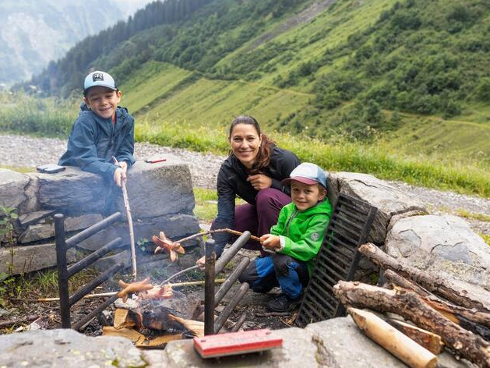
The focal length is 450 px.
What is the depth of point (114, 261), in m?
4.363
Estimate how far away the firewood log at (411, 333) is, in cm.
222.7
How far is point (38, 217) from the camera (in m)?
3.961
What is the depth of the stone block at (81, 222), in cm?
421.5
